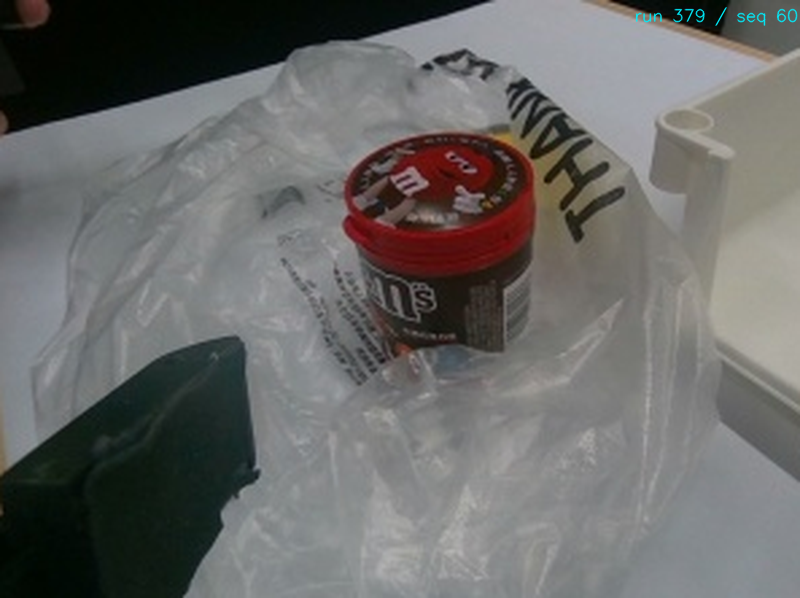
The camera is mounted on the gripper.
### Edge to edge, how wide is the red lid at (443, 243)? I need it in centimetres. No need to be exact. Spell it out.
Six centimetres

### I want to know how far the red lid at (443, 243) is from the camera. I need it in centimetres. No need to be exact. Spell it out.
Eighteen centimetres

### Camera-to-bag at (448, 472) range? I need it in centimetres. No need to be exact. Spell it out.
Seventeen centimetres

